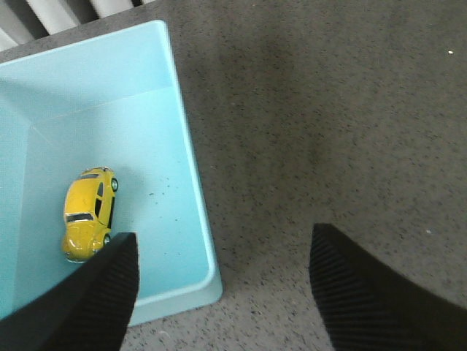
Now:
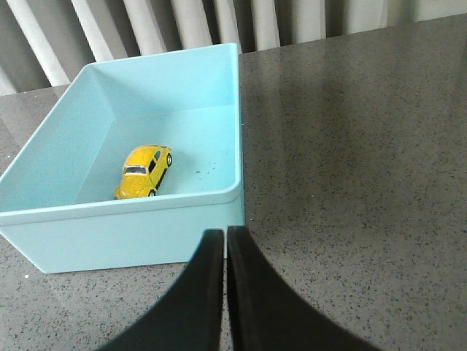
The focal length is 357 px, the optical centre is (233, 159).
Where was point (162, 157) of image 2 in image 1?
[106, 187]
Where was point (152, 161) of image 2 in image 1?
[97, 200]
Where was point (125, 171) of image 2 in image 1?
[68, 219]
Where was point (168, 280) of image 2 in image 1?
[152, 340]
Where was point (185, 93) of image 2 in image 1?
[111, 83]
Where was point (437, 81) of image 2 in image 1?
[389, 29]
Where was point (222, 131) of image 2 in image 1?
[167, 129]
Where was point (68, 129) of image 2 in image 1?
out of view
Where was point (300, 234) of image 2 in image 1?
[274, 259]
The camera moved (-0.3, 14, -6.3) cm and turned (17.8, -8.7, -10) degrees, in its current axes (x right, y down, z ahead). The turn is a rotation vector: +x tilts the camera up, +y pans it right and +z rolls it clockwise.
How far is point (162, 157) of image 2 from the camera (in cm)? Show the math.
Same point in image 1: (106, 187)
Lens distortion: small
Without the rotation = (106, 187) rotated by (-17.8, 8.7, 10) degrees = (146, 282)
Parallax in y = 282 − 157 = 125 px
Pixels from centre = 282 − 159 = 123 px
Depth = (focal length × move down − pixels from centre × move ahead) / parallax = (357 × 14 − 123 × (-6.3)) / 125 = (4998 − (-774.9)) / 125 = 5772.9 / 125 = 46.2 cm
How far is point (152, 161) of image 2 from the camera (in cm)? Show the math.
Same point in image 1: (97, 200)
Lens distortion: small
Without the rotation = (97, 200) rotated by (-17.8, 8.7, 10) degrees = (133, 294)
Parallax in y = 294 − 161 = 133 px
Pixels from centre = 294 − 159 = 135 px
Depth = (focal length × move down − pixels from centre × move ahead) / parallax = (357 × 14 − 135 × (-6.3)) / 133 = (4998 − (-850.5)) / 133 = 5848.5 / 133 = 44.0 cm
